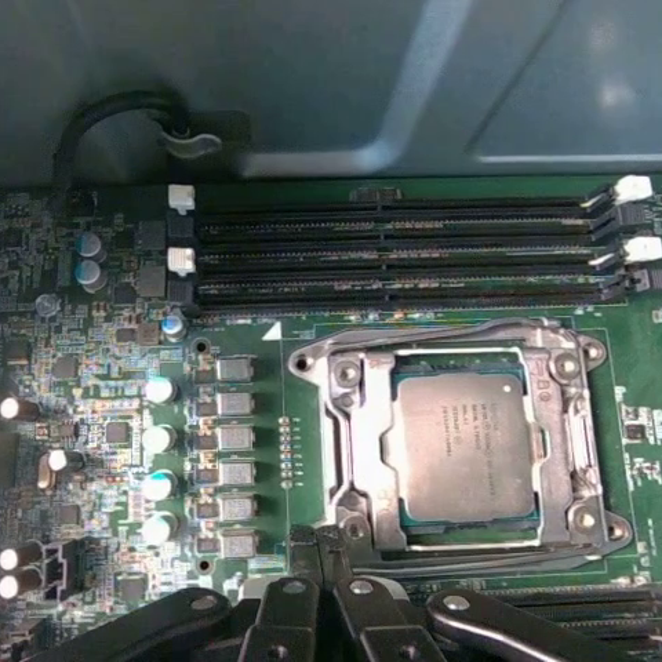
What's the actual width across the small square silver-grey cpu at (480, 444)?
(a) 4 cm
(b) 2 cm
(a) 4 cm

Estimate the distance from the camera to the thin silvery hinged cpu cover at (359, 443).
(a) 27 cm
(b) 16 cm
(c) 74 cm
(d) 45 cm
(b) 16 cm

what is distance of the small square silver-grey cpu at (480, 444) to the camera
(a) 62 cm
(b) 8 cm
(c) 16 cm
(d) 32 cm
(c) 16 cm

